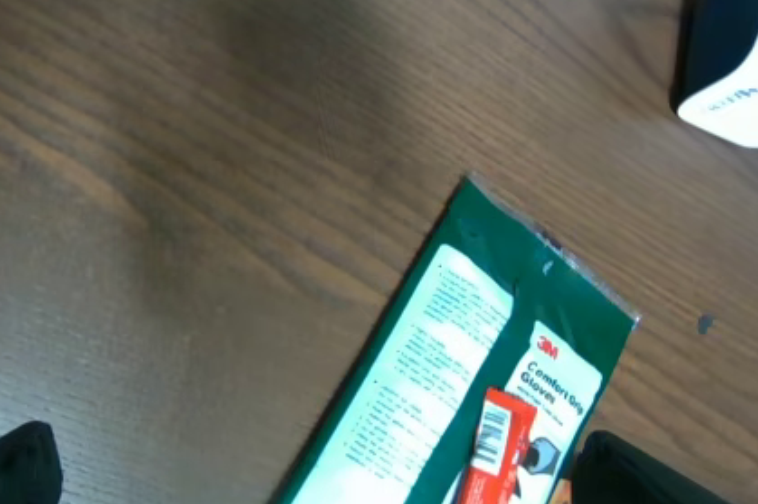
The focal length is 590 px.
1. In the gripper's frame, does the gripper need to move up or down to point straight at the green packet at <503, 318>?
To aim directly at the green packet at <503, 318>, the end effector must shift, in its own frame, down.
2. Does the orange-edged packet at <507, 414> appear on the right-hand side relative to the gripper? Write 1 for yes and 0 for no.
1
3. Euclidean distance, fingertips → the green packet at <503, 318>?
Something like 23.7 cm.
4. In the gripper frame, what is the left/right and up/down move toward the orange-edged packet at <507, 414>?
The gripper should go 9.7 cm to the right and 13.4 cm down.
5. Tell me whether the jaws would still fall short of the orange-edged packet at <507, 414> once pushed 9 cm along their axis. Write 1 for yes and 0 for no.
1
